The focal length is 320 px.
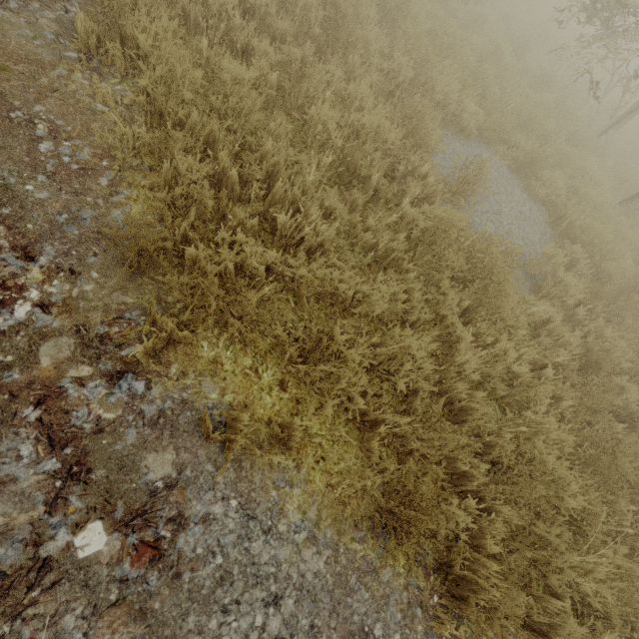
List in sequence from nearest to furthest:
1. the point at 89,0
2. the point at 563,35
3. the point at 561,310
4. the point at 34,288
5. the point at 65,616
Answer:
the point at 65,616 → the point at 34,288 → the point at 89,0 → the point at 561,310 → the point at 563,35

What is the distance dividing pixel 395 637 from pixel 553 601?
1457 mm

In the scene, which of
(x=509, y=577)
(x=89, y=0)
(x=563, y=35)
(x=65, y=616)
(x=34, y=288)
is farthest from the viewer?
(x=563, y=35)

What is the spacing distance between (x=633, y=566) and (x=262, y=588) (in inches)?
130

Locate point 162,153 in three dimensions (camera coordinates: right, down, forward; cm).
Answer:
(-133, -140, 270)

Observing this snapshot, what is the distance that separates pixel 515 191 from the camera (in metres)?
6.47

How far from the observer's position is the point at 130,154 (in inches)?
105

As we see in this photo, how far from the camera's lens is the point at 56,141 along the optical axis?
248cm

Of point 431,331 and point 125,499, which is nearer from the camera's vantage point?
point 125,499

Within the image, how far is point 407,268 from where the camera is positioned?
3547 millimetres

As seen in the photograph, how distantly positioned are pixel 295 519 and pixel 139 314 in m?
1.83

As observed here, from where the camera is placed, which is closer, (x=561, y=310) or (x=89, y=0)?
(x=89, y=0)

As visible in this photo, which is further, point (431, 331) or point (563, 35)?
point (563, 35)

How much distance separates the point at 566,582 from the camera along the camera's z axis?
2805 millimetres

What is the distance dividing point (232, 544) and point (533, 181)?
8.02 metres

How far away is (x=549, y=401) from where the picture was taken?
3705mm

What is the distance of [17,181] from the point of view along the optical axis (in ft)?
7.36

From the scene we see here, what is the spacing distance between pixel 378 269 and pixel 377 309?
103cm

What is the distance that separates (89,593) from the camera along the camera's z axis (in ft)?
5.44

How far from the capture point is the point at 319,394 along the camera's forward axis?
2707 mm

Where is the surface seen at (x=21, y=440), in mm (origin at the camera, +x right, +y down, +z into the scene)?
(-1639, 667, 1757)

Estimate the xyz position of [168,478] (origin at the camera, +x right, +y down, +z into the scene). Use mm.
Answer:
(-947, 997, 2000)

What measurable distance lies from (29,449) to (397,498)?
2.41 meters
